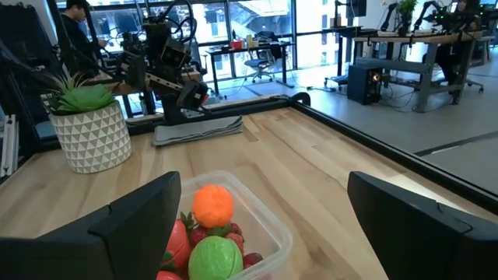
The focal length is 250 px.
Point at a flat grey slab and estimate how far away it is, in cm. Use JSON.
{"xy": [203, 130], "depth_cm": 66.4}
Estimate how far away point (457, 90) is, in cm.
335.1
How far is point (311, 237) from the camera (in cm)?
31.4
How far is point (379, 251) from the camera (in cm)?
8.8
